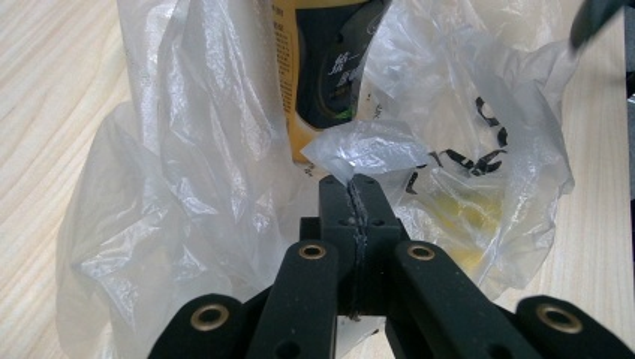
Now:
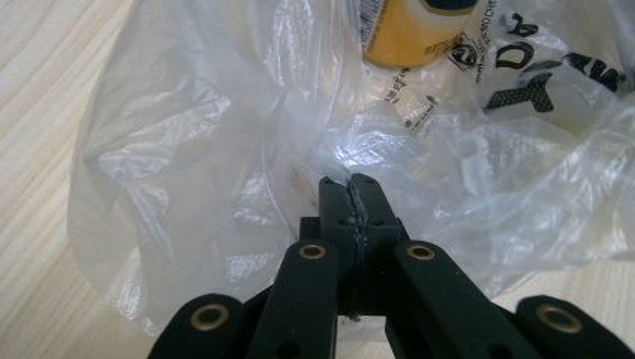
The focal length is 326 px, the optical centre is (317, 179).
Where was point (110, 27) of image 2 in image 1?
[78, 144]
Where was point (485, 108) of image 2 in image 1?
hidden
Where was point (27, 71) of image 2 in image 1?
[6, 186]
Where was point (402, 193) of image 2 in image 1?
hidden
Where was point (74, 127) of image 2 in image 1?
[50, 230]
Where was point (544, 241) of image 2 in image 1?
hidden
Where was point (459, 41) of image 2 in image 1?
hidden
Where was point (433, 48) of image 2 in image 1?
hidden
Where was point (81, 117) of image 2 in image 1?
[57, 220]
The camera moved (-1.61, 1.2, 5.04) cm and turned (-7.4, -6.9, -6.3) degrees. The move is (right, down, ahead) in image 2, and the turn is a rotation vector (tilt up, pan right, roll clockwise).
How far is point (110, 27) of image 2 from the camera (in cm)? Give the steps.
Match in image 1: (78, 144)
Lens distortion: small
With the camera's turn undone = (78, 144) rotated by (7.4, 6.9, 6.3) degrees = (136, 82)
Disparity in y = 82 - 27 = 55 px
Pixels from centre = 82 - 179 = -97 px
Depth = (focal length * move down - pixels from centre * move ahead) / disparity = (326 * 1.2 - (-97) * 5.04) / 55 = (391.2 - (-488.88)) / 55 = 880.08 / 55 = 16.0 cm
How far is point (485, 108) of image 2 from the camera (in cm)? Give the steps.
Match in image 1: hidden, so can't triangulate
Estimated depth ~ 12.4 cm
